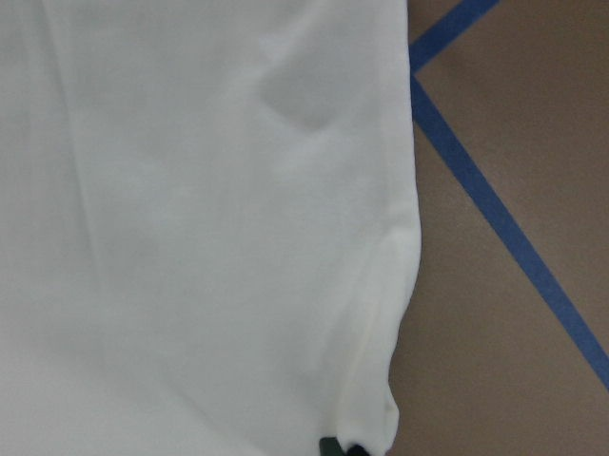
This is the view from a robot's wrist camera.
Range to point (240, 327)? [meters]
About 0.191 m.
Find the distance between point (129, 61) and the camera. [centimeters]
About 16.4 cm.
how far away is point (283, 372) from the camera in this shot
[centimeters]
About 18.9 cm.
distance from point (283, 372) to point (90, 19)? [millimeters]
About 156 mm.
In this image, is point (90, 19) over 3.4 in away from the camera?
Yep.
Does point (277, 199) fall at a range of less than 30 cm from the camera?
Yep.
